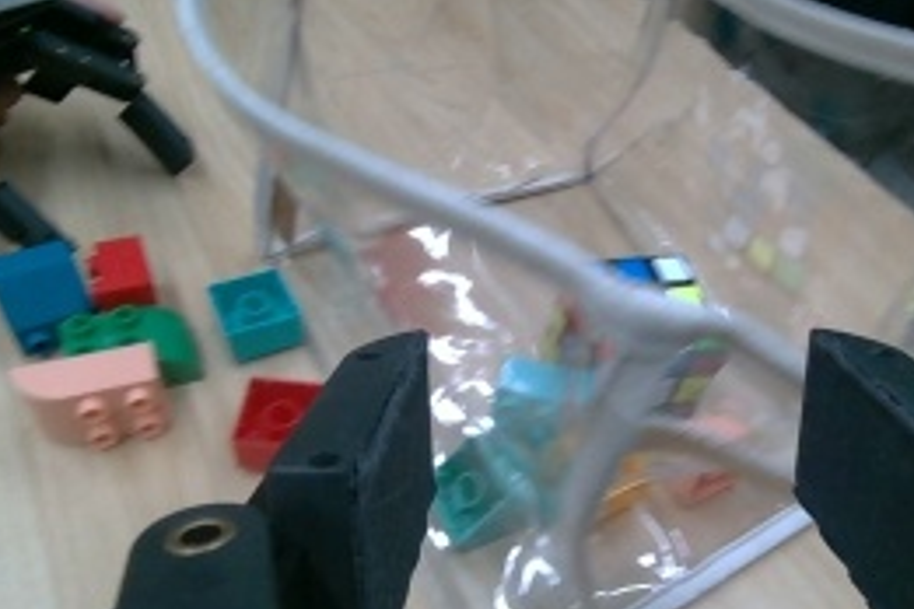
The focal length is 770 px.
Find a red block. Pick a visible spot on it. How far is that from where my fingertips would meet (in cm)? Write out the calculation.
Where the fingertips would meet: pixel (612, 377), depth ≈ 11.2 cm
Red block: pixel (278, 397), depth ≈ 30.7 cm
Ahead = object depth - fingertip depth = 30.7 - 11.2 = 19.5 cm
Right of the fingertips ≈ -11.9 cm
Down from the fingertips ≈ 2.0 cm
Total distance = sqrt(ahead^2 + right^2 + down^2) = sqrt(19.5^2 + (-11.9)^2 + 2.0^2) = 22.9 cm
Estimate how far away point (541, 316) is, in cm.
38.5
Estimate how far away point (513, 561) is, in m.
0.298
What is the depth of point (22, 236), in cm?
33.1
